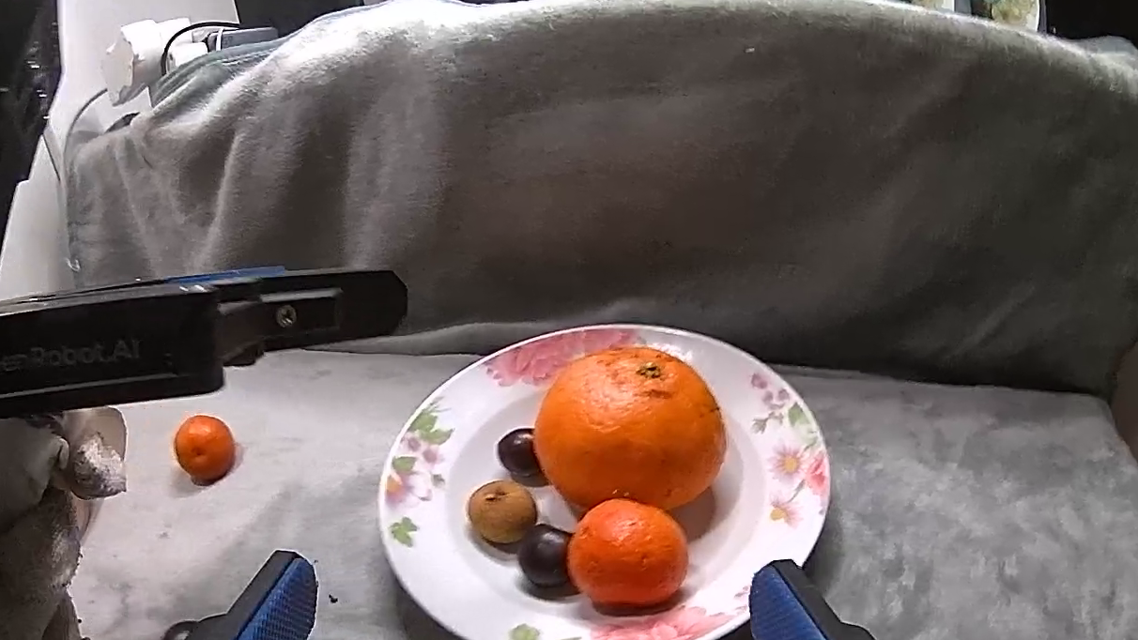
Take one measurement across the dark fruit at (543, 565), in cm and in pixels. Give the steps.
Physical size ≈ 2.4 cm
Endpoints: (543, 588), (544, 524)
Size in the image = √((544 − 543)² + (588 − 524)²) = 64 px
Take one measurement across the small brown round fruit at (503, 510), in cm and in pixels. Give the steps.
Physical size ≈ 2.5 cm
Endpoints: (477, 530), (529, 491)
Size in the image = √((529 − 477)² + (530 − 491)²) = 65 px
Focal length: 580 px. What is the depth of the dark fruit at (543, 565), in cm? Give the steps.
Depth = focal length × physical size ÷ size in the image = 580 × 2.4 ÷ 64 = 21.8 cm
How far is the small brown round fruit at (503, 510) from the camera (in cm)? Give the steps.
Depth = focal length × physical size ÷ size in the image = 580 × 2.5 ÷ 65 = 22.3 cm
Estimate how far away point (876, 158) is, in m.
0.210
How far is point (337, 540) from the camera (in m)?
0.248
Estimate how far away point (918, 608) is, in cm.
17.0
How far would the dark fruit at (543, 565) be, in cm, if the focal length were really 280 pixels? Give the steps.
Depth = focal length × physical size ÷ size in the image = 280 × 2.4 ÷ 64 = 10.5 cm
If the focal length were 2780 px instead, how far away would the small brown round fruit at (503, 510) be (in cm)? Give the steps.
Depth = focal length × physical size ÷ size in the image = 2780 × 2.5 ÷ 65 = 106.9 cm
